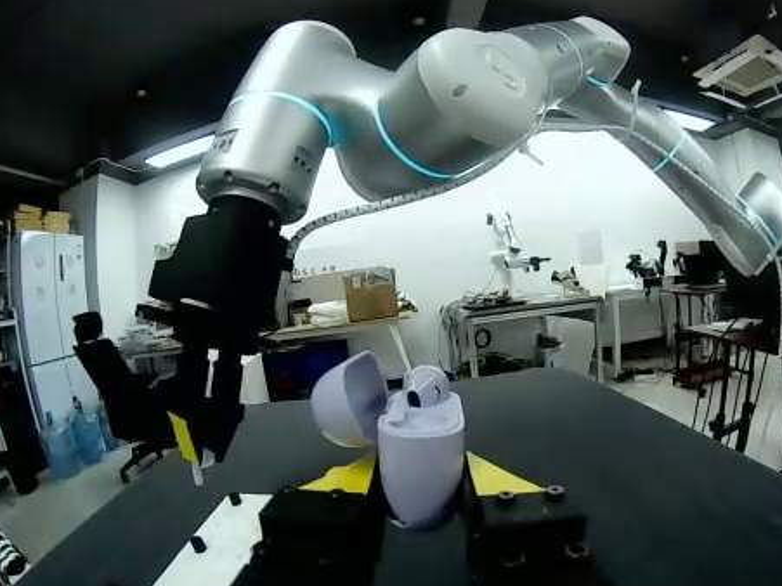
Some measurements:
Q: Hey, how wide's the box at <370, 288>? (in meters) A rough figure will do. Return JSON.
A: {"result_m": 0.35}
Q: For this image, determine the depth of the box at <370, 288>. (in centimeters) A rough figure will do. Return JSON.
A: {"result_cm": 246}
